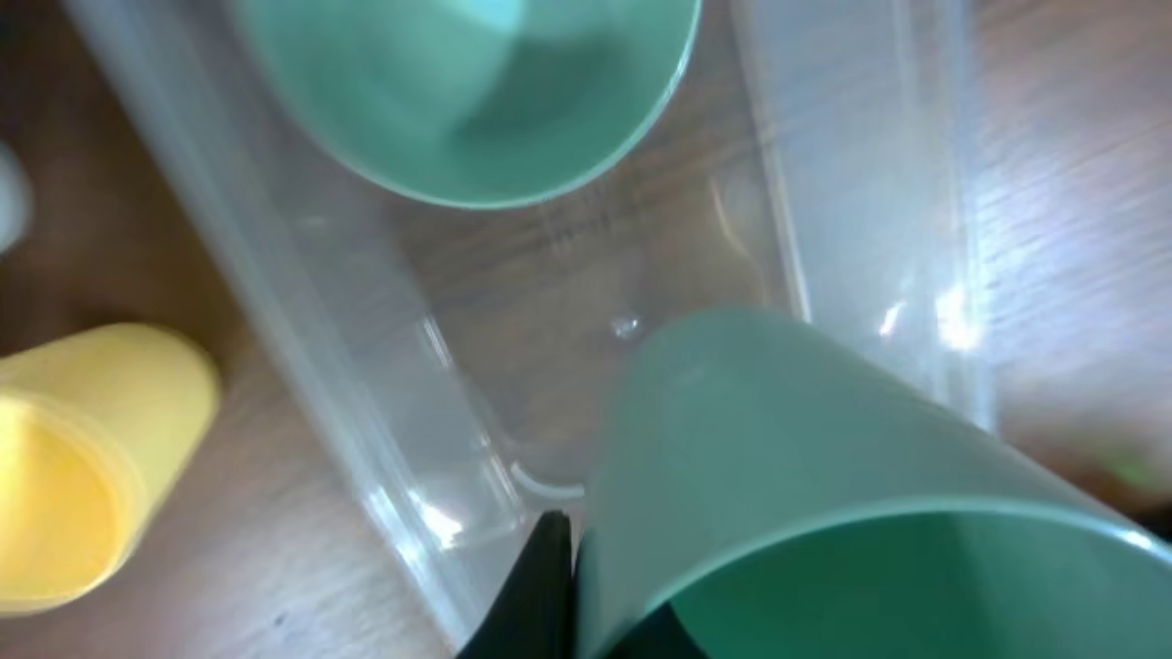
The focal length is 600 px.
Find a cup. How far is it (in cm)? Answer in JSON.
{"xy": [107, 392], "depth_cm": 18.9}
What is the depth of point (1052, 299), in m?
0.285
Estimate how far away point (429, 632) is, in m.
0.313
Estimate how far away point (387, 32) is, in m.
0.189
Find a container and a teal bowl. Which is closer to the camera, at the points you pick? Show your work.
Container: pixel (453, 323), depth ≈ 25.5 cm
Teal bowl: pixel (478, 101), depth ≈ 20.2 cm
Comparison: 20.2 < 25.5
Answer: teal bowl
